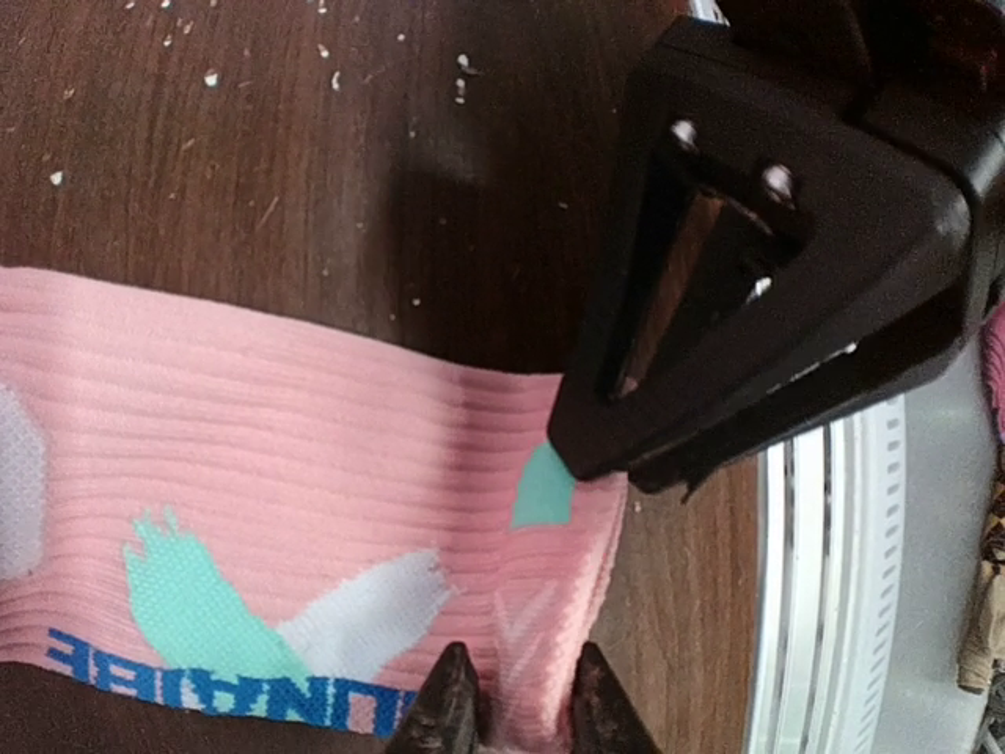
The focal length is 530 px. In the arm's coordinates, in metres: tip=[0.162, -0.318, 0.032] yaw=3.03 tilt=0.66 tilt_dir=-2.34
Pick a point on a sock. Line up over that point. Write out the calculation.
Sock: pixel (259, 509)
Where the gripper would land: (521, 666)
Gap right in the picture ≈ -0.048 m
Gap up in the picture ≈ 0.030 m
Picture right, in the arm's axes = (cos(yaw), sin(yaw)) = (cos(3.03), sin(3.03)) = (-0.994, 0.111)
Picture up, in the arm's axes = (-sin(yaw), cos(yaw)) = (-0.111, -0.994)
Move = gap right × picture right + gap up × picture up = -0.048 × (-0.994, 0.111) + 0.030 × (-0.111, -0.994) = (0.044, -0.035) m
Target = tip + move = (0.162, -0.318) + (0.044, -0.035) = (0.206, -0.353) m
Length of the move = √(0.044² + (-0.035)²) = 0.056 m
Lined up to begin with (within 0.02 m)? 0.056 ≥ 0.02, so no
